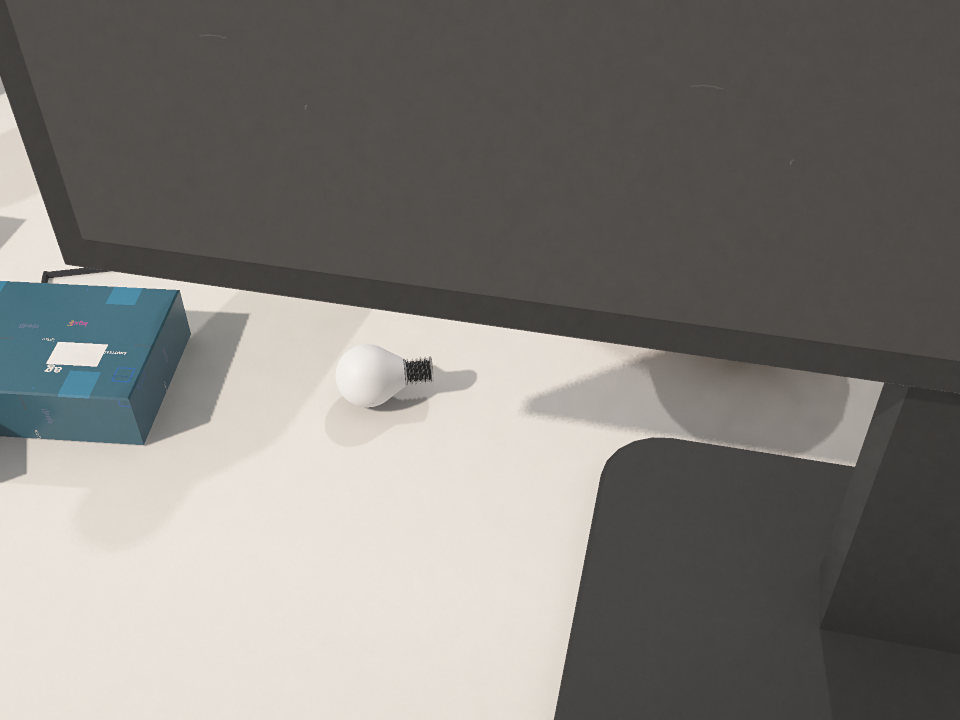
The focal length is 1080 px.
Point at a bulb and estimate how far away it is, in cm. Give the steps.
Pixel: (377, 374)
Opposite edges: (336, 375), (433, 375)
Size in pixels = 433 - 336 = 97 px
Actual size ≈ 4.0 cm
Depth = focal length · actual size / size in pixels = 1080 · 4.0 / 97 = 44.5 cm
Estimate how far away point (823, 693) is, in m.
0.350
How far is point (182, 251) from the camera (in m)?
0.301
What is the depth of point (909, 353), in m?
0.268
